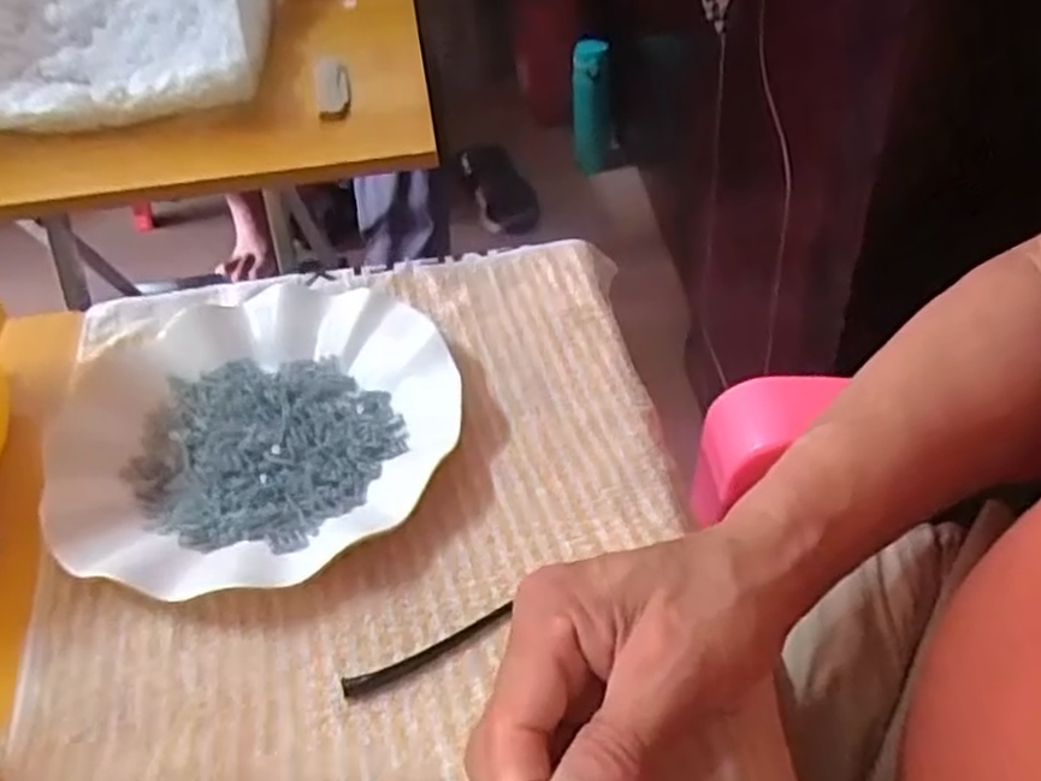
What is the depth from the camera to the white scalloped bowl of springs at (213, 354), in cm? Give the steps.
Edge pixels: (45, 439), (459, 439)
Actual span parallel to the image plane ≈ 20.0 cm
Span in the image = 459 - 45 = 414 px
Focal length ≈ 860 px
Distance = focal length · actual span / span in the image = 860 · 20.0 / 414 = 41.5 cm
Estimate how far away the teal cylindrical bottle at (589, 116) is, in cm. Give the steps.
Edge pixels: (589, 38), (594, 174)
Actual span parallel to the image plane ≈ 22.5 cm
Span in the image = √((594 - 589)² + (174 - 38)²) = 136 px
Distance = focal length · actual span / span in the image = 860 · 22.5 / 136 = 142.3 cm
